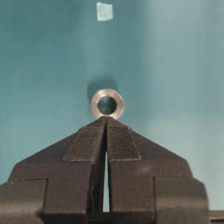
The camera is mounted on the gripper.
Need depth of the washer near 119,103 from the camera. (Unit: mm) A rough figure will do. 222 millimetres
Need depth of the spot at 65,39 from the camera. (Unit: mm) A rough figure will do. 226 millimetres
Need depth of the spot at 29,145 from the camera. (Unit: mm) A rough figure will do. 232 millimetres
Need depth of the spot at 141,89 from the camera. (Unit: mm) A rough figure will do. 230 millimetres
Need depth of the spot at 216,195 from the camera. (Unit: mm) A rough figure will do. 237 millimetres
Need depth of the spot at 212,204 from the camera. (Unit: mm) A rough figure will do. 238 millimetres
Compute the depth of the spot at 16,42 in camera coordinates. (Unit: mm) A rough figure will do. 225 millimetres
